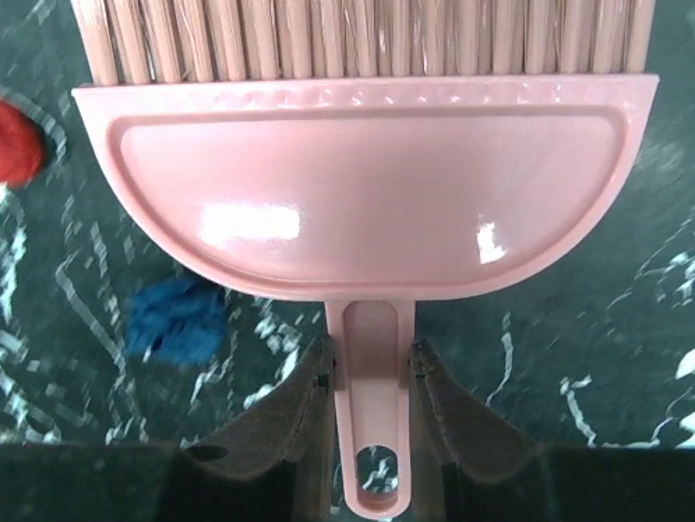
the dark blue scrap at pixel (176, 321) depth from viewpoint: 22.6 cm.
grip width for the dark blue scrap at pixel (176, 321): 4.1 cm.
